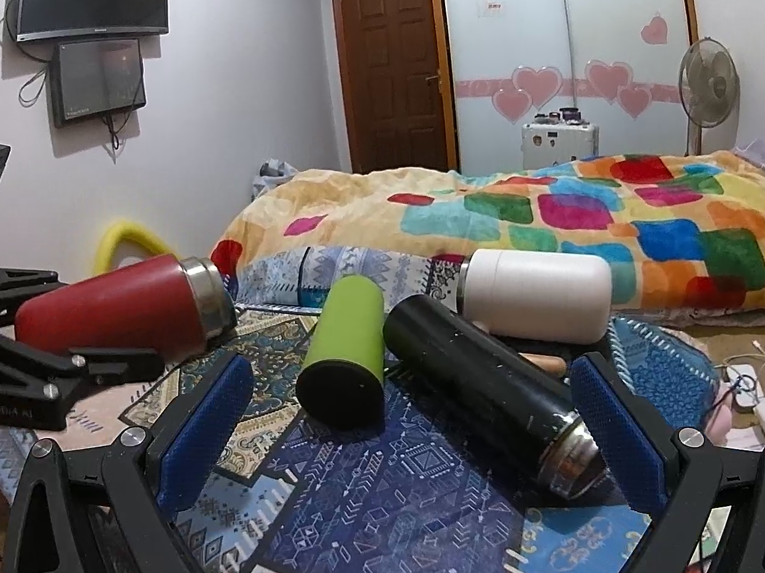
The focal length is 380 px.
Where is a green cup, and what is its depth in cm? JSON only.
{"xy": [340, 380], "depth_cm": 24.8}
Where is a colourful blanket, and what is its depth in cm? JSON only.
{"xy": [705, 230], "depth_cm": 60.5}
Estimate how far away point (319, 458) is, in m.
0.236
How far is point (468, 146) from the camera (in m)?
2.126
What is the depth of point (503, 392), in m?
0.211
